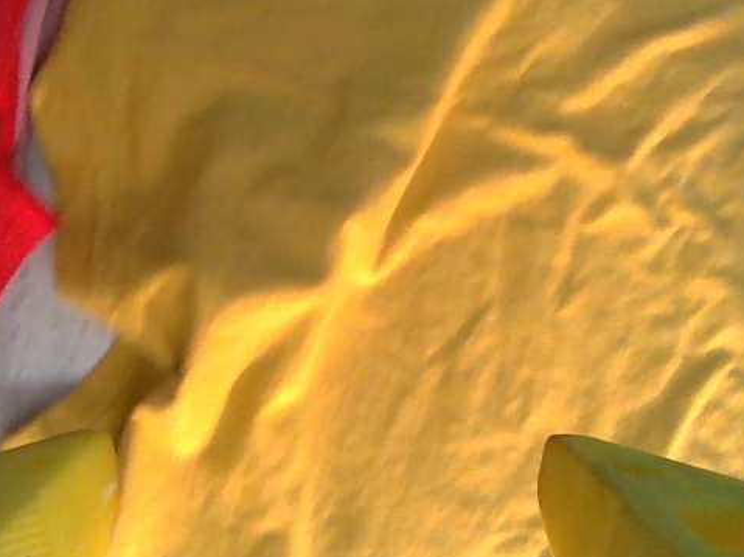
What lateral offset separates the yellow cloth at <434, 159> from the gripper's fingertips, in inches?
right 1.9
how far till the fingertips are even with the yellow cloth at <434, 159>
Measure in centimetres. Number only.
19.9
